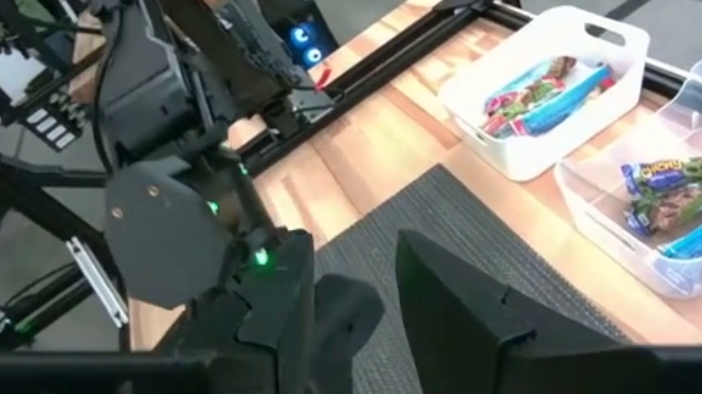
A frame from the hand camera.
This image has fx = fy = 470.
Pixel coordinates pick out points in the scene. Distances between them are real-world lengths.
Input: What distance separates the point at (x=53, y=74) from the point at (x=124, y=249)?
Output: 1759mm.
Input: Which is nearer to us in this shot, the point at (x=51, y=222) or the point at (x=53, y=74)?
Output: The point at (x=51, y=222).
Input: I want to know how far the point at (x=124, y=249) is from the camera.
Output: 238mm.
